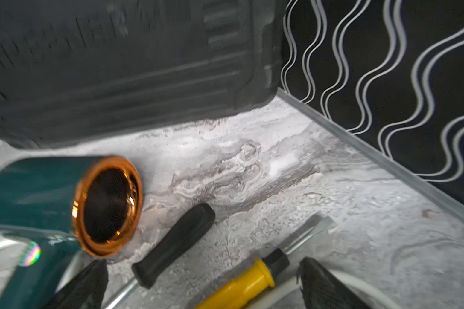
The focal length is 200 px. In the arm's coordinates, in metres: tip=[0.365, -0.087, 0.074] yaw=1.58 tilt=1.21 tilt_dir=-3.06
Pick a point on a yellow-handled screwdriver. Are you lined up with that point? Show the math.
Yellow-handled screwdriver: pixel (231, 295)
Where the gripper would land if lowered vertically: (227, 296)
Error right in the picture: about 0.002 m
Error up in the picture: about 0.001 m
Picture right, in the arm's axes = (cos(yaw), sin(yaw)) = (cos(1.58), sin(1.58)) = (-0.009, 1.000)
Picture up, in the arm's axes = (-sin(yaw), cos(yaw)) = (-1.000, -0.009)
Move = error right * picture right + error up * picture up = 0.002 * (-0.009, 1.000) + 0.001 * (-1.000, -0.009) = (-0.001, 0.002) m
Goal = tip + move = (0.365, -0.087) + (-0.001, 0.002) = (0.364, -0.085) m
Distance to move = sqrt((-0.001)^2 + 0.002^2) = 0.002 m
Lined up (within 0.02 m)? 0.002 < 0.02, so yes
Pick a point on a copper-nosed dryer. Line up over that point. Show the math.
Copper-nosed dryer: pixel (35, 193)
Where the gripper would land if lowered vertically: (227, 296)
Error right in the picture: about -0.130 m
Error up in the picture: about 0.052 m
Picture right, in the arm's axes = (cos(yaw), sin(yaw)) = (cos(1.58), sin(1.58)) = (-0.009, 1.000)
Picture up, in the arm's axes = (-sin(yaw), cos(yaw)) = (-1.000, -0.009)
Move = error right * picture right + error up * picture up = -0.130 * (-0.009, 1.000) + 0.052 * (-1.000, -0.009) = (-0.051, -0.130) m
Goal = tip + move = (0.365, -0.087) + (-0.051, -0.130) = (0.314, -0.217) m
Distance to move = sqrt((-0.051)^2 + (-0.130)^2) = 0.140 m
Lined up already (within 0.02 m)? 0.140 >= 0.02, so no
